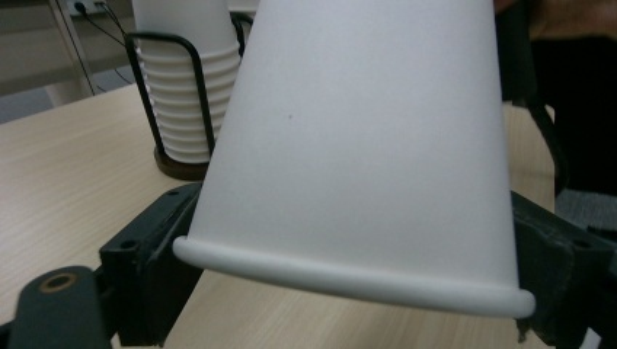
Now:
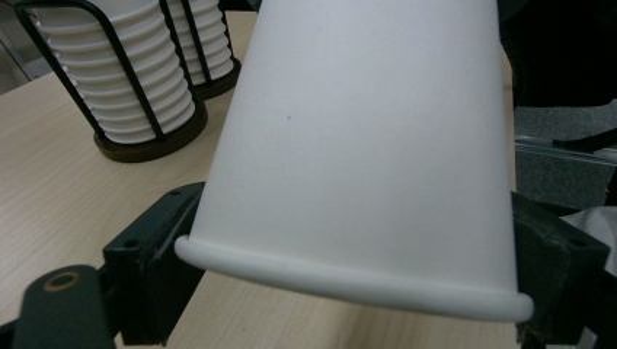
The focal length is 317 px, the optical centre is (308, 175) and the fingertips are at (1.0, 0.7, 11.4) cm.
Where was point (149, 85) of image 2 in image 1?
[217, 114]
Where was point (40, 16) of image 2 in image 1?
[142, 45]
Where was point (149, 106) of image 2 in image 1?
[211, 132]
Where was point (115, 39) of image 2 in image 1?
[199, 72]
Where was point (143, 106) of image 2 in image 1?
[206, 132]
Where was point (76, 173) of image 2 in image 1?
[132, 181]
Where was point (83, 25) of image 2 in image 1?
[176, 57]
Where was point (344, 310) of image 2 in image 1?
out of view
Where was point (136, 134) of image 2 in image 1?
[193, 155]
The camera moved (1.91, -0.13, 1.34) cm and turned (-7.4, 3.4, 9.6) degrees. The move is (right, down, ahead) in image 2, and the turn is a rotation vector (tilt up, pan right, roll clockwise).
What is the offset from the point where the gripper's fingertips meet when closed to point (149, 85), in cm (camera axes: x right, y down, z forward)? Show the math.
Same point in image 1: (217, 114)
Lens distortion: small
Without the rotation = (217, 114) rotated by (7.4, -3.4, -9.6) degrees = (180, 87)
Disparity in x = 180 - 149 = 31 px
Pixels from centre = 180 - 308 = -128 px
Depth = (focal length * move right - pixels from centre * move ahead) / disparity = (317 * 1.91 - (-128) * 1.34) / 31 = (605.47 - (-171.52)) / 31 = 776.99 / 31 = 25.1 cm
Right of the camera = (x - centre x) * depth / focal length = (149 - 308) * 25.1 / 317 = -12.6 cm
Down from the camera = (y - centre y) * depth / focal length = (85 - 175) * 25.1 / 317 = -7.1 cm
Offset = (right, down, depth) - fingertips = (-12.6, -7.1, 25.1) - (1.0, 0.7, 11.4) = (-13.6, -7.8, 13.7) cm
If I closed now, would that point be between the fingertips? no
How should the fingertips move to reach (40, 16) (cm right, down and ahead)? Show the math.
Same point in image 1: (142, 45)
Lens distortion: small
Without the rotation = (142, 45) rotated by (7.4, -3.4, -9.6) degrees = (81, 23)
Disparity in x = 81 - 40 = 41 px
Pixels from centre = 81 - 308 = -227 px
Depth = (focal length * move right - pixels from centre * move ahead) / disparity = (317 * 1.91 - (-227) * 1.34) / 41 = (605.47 - (-304.18)) / 41 = 909.65 / 41 = 22.2 cm
Right of the camera: about -19.0 cm
Down from the camera: about -11.2 cm
Offset = (right, down, depth) - fingertips = (-19.0, -11.2, 22.2) - (1.0, 0.7, 11.4) = (-20.0, -11.9, 10.8) cm
If I closed now, would that point be between the fingertips? no
